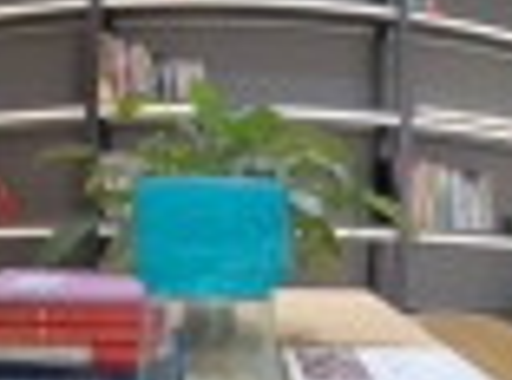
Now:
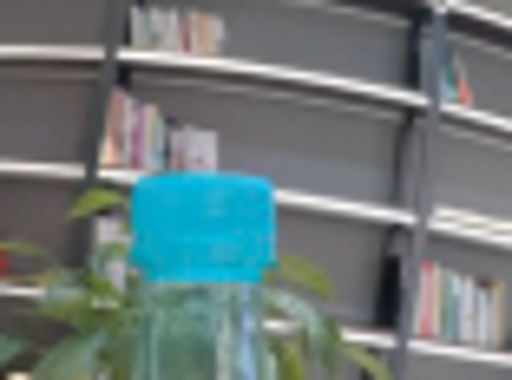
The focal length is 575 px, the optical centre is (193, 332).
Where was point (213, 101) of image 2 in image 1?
[196, 35]
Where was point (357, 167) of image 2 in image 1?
[338, 79]
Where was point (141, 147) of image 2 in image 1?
[134, 83]
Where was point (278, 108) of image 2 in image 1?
[257, 34]
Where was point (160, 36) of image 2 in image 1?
out of view
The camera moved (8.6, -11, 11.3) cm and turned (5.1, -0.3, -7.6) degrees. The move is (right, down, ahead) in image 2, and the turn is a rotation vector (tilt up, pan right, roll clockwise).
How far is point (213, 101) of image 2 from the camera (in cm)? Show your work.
In image 1: (196, 35)
Lens distortion: too large to triangulate
Depth by eye ≈ 203.4 cm
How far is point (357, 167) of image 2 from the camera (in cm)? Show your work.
In image 1: (338, 79)
Lens distortion: too large to triangulate
Depth by eye ≈ 204.7 cm
